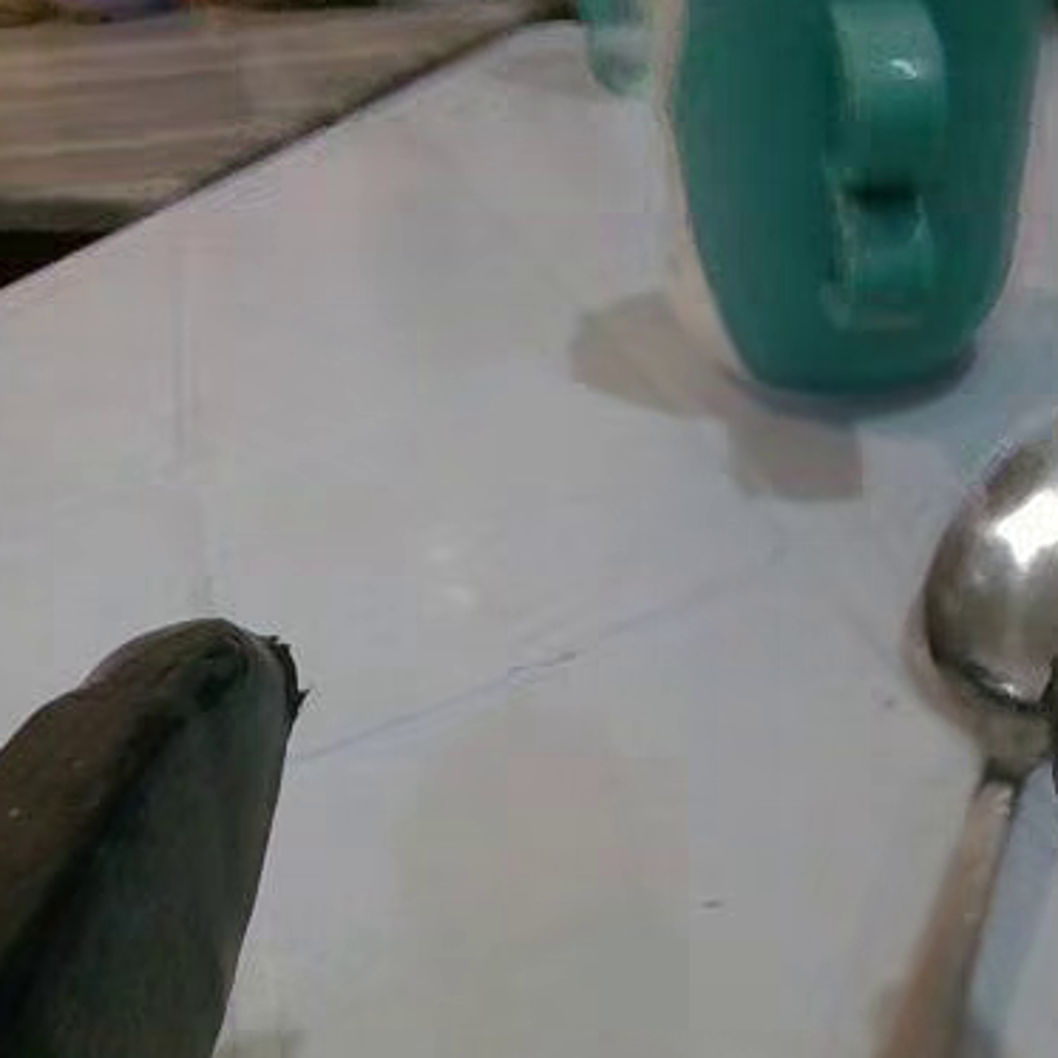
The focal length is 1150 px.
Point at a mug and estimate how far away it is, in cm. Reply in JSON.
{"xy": [841, 80], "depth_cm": 19.4}
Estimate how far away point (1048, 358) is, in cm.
25.6
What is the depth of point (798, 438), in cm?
23.9
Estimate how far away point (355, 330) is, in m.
0.314
